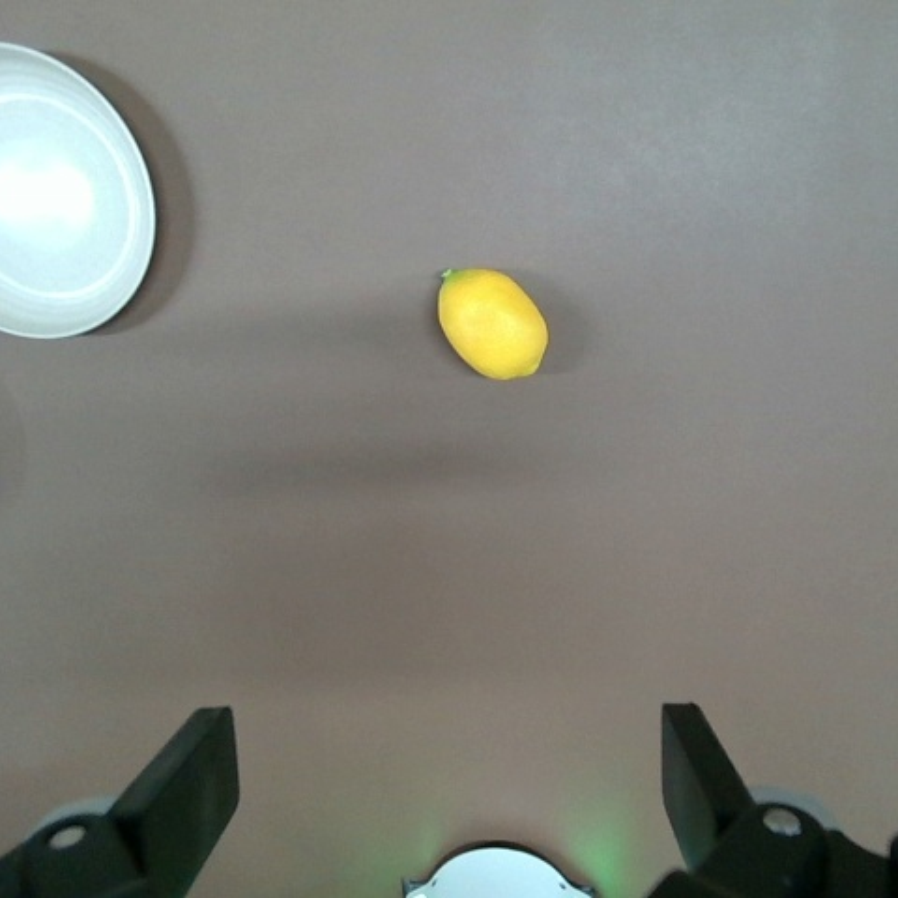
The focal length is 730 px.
1. For the TCP to reach the lemon at (496,328), what translation is needed in the TCP frame (millimeters)?
right: 13 millimetres / up: 104 millimetres / forward: 333 millimetres
